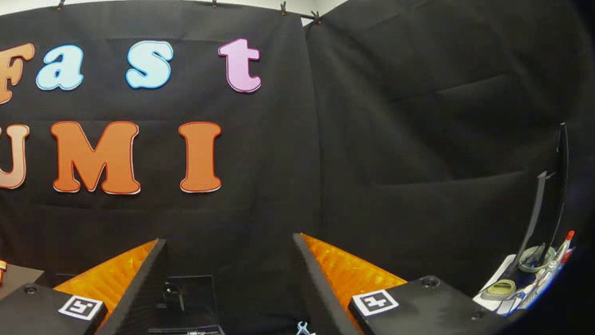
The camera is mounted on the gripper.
Between the point at (67, 206) and the point at (278, 239), the object deeper in the scene is the point at (278, 239).
The point at (68, 61) has a depth from the camera of 666 mm.
A string stretched from the point at (278, 239) to the point at (67, 206) would measure 938 mm.
